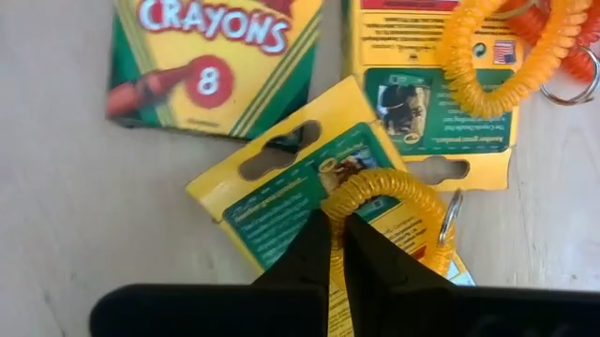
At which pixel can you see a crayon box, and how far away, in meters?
(215, 57), 0.111 meters

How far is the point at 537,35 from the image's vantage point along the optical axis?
117mm

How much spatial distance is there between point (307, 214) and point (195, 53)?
72 mm

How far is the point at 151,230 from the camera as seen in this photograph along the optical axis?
12.9 cm

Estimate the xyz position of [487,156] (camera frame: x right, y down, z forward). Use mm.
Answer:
(76, -7, 124)

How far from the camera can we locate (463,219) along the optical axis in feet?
0.471

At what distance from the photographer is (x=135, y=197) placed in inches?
5.00

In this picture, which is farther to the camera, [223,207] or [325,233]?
[223,207]

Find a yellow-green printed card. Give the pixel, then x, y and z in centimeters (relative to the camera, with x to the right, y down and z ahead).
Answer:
[280, 201], at (-0.8, 1.1, 11.1)

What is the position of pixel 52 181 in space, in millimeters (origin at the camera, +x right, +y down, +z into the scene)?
(-103, 3, 123)

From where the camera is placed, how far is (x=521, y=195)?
14.6 centimetres

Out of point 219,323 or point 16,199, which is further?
point 16,199

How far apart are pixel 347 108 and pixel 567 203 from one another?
12.8 centimetres

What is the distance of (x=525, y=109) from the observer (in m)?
0.143

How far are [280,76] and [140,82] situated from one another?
5.1cm

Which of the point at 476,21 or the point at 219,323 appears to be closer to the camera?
the point at 219,323

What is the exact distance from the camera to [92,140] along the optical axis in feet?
0.405

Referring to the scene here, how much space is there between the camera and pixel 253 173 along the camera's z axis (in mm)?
113

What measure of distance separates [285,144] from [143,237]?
0.243 ft
